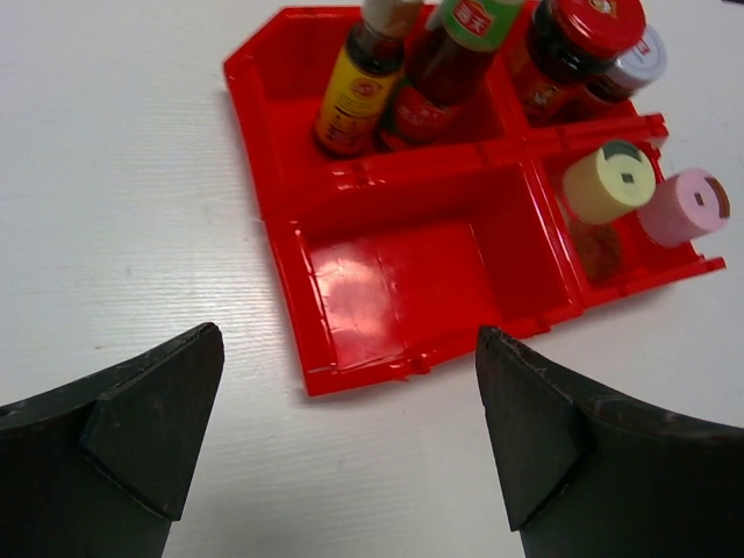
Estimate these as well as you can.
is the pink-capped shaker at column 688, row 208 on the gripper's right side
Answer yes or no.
Yes
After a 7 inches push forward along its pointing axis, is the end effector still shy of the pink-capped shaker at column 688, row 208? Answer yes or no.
No
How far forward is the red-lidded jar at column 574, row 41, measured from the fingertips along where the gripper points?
0.209 meters
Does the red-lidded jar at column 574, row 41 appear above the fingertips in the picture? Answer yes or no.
Yes
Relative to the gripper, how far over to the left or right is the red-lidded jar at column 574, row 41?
0.133 meters to the right
